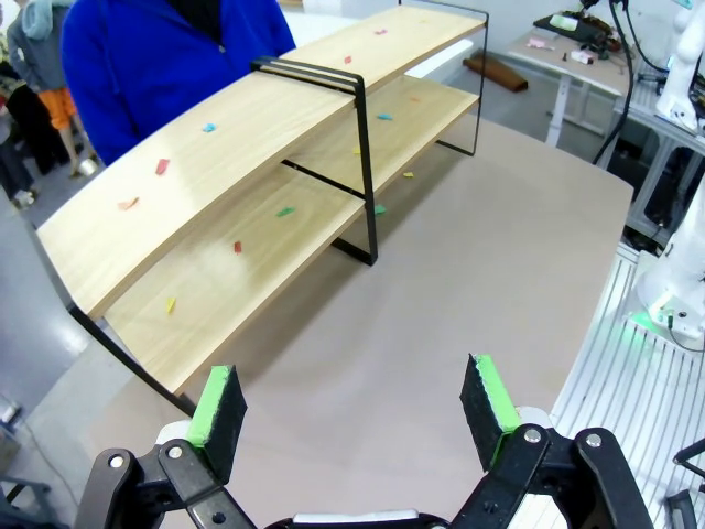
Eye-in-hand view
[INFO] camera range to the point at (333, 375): 61 centimeters.
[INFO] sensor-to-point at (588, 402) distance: 67 centimeters.
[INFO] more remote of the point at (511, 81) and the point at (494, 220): The point at (511, 81).
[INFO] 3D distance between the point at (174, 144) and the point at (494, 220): 61 centimeters.
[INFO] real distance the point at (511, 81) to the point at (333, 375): 288 centimeters.
